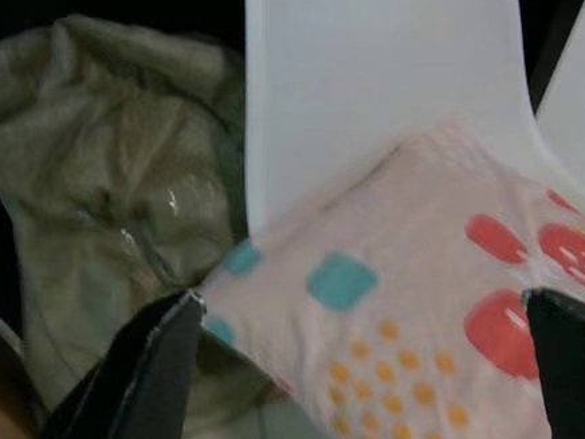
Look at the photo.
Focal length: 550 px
**Question:** depth of pixel x=129, y=431
(Unit: centimeters)
**Answer:** 7.4

**Question:** Tell me the distance from the viewpoint to pixel x=215, y=438. (Unit: centimeters)
**Answer:** 89.2

**Question:** Estimate how far from the lens pixel x=417, y=152 is. (Unit: centimeters)
**Answer:** 60.0

**Question:** Tell me the distance between the camera and pixel x=120, y=130. (Unit: centimeters)
**Answer:** 54.2

**Question:** Pixel x=393, y=215 — depth in centimeters?
**Answer:** 50.5

**Question:** How far does the camera sit from pixel x=15, y=219 in centimeters?
**Answer:** 63.2

**Question:** Give me the depth of pixel x=235, y=129. (Unit: centimeters)
**Answer:** 55.7

